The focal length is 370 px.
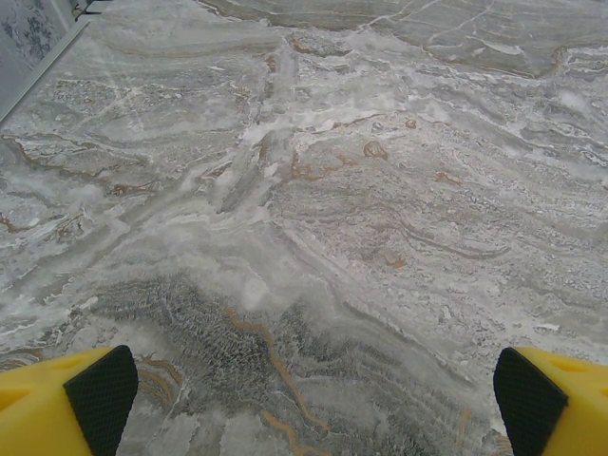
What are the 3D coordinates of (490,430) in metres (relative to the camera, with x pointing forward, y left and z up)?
(0.131, -0.065, -0.072)

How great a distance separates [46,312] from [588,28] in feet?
1.356

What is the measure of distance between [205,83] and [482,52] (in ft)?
0.672

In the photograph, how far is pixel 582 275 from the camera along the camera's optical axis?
0.166 metres

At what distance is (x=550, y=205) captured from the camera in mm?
190

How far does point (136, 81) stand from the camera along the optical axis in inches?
10.35

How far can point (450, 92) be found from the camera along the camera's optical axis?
0.813 ft

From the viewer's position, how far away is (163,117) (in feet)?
0.782

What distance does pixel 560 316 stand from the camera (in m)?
0.155

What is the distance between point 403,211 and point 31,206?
0.196 meters

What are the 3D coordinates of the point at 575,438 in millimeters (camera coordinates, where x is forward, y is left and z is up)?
(66, -48, -38)

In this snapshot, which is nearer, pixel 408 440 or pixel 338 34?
pixel 408 440

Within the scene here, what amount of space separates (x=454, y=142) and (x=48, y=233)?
0.226 meters

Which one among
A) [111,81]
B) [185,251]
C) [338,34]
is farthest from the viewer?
[338,34]

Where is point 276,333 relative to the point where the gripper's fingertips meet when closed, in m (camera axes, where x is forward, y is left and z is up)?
(0.061, 0.014, -0.008)

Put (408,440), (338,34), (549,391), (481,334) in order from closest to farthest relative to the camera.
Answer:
(549,391) < (408,440) < (481,334) < (338,34)

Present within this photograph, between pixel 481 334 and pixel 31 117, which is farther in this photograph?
pixel 31 117

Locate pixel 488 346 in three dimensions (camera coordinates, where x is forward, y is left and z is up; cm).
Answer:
(14.9, -7.2, -4.7)

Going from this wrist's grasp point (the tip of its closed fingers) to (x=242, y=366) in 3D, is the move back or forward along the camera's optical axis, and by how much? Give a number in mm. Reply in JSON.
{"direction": "forward", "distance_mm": 54}

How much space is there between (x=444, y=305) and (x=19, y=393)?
5.68 inches

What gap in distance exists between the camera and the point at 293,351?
0.490ft

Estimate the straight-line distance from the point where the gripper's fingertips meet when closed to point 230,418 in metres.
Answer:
0.062

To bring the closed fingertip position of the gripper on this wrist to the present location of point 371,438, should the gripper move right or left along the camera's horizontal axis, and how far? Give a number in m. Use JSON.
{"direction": "right", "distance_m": 0.021}

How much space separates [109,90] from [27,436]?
253mm

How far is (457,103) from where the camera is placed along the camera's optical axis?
24.1 cm

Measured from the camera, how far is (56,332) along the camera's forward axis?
0.511ft

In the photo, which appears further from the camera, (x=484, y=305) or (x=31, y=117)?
(x=31, y=117)
